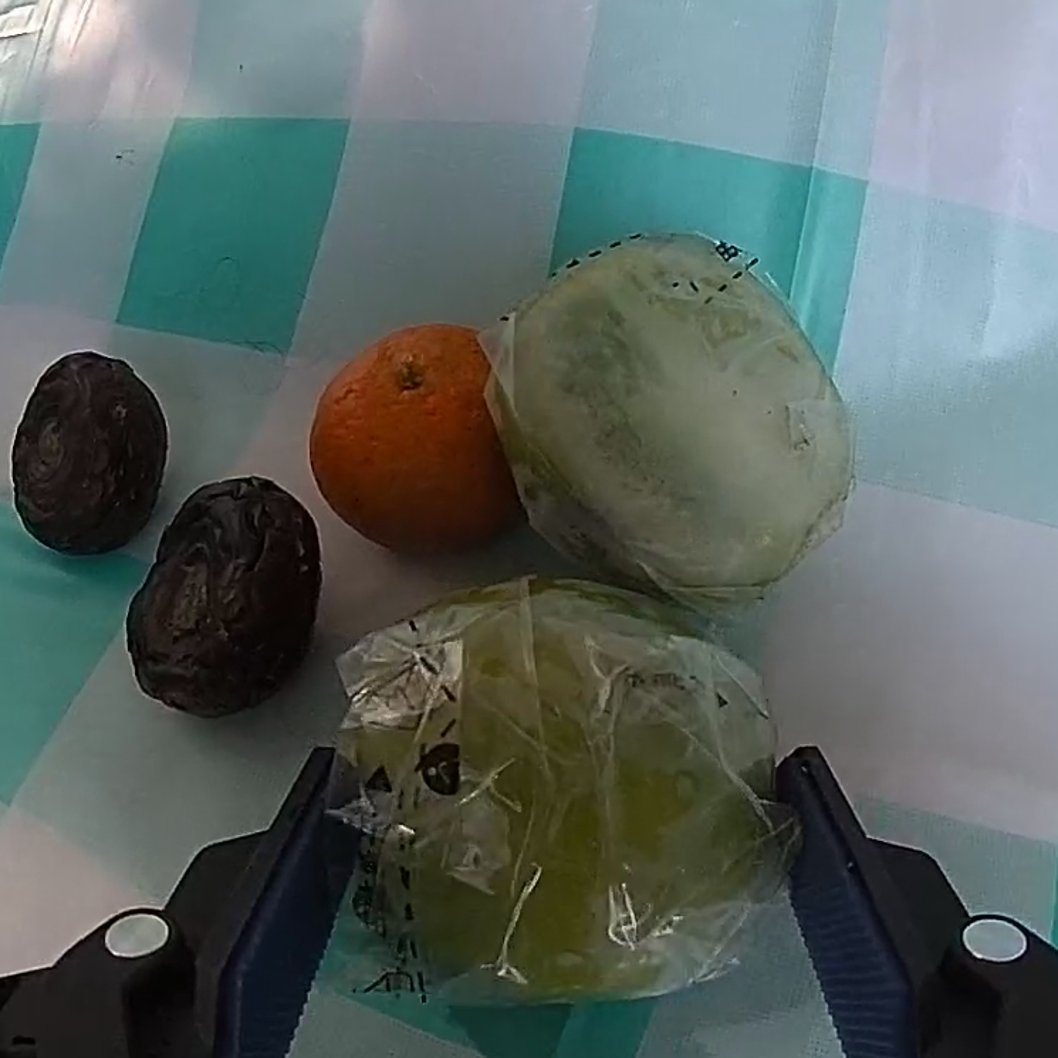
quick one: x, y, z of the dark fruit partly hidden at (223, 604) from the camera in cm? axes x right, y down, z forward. (-5.3, 0.8, 12.9)
